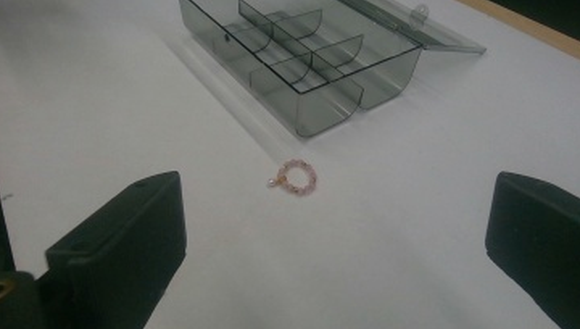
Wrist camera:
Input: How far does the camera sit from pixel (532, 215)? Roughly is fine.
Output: 76 millimeters
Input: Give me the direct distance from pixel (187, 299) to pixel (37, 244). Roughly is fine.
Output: 88 millimeters
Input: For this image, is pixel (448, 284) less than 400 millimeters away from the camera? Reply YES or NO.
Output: YES
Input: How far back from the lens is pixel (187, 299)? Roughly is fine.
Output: 174 millimeters
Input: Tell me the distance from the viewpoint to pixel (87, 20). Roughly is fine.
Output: 354 millimeters
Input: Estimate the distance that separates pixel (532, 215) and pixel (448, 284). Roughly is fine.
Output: 128 millimeters
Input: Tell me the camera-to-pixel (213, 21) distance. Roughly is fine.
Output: 274 millimeters
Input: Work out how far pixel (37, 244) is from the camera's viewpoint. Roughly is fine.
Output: 188 millimeters
